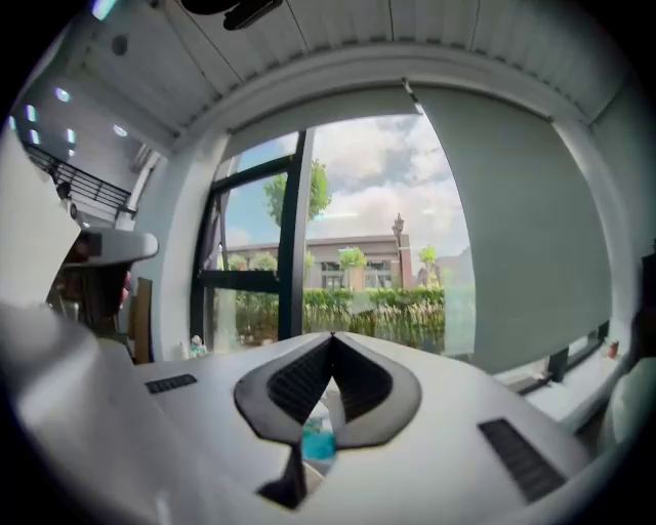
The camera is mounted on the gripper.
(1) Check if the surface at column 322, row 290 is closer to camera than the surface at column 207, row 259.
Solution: Yes.
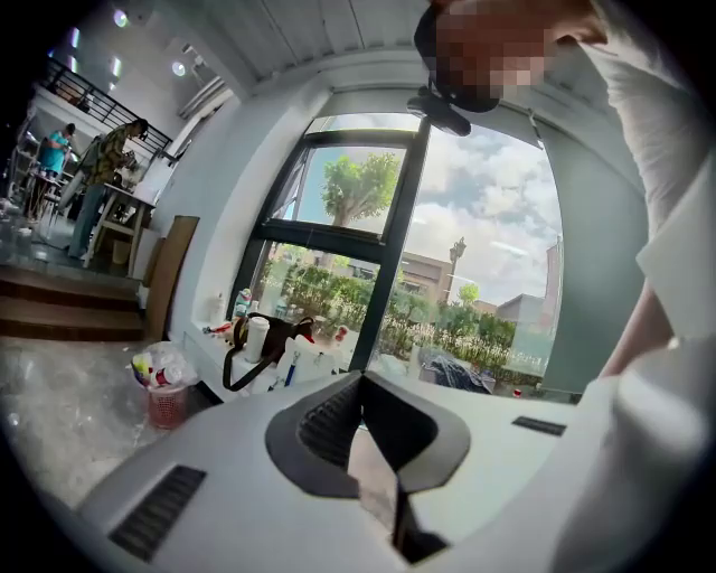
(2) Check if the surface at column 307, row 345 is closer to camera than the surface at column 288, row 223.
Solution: Yes.
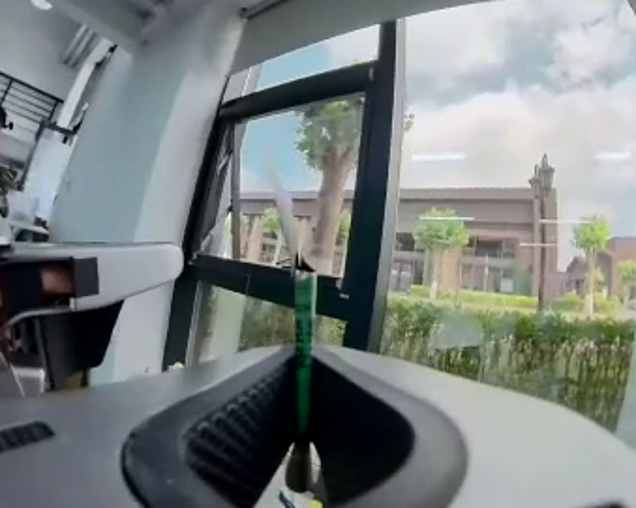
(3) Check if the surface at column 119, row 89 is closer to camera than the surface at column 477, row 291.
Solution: No.
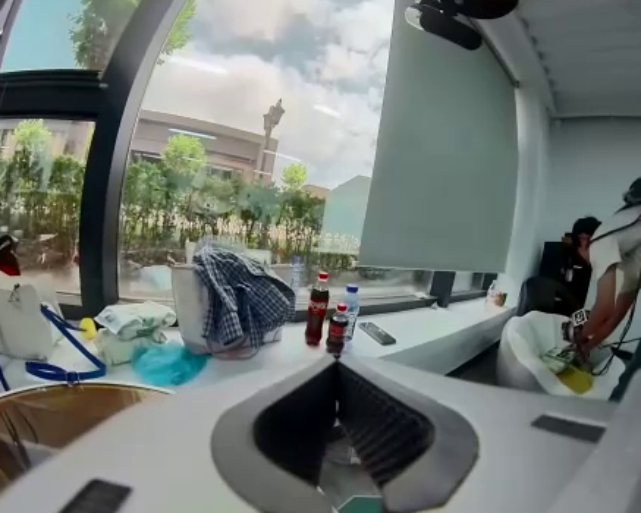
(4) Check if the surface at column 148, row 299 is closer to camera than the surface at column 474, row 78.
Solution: Yes.
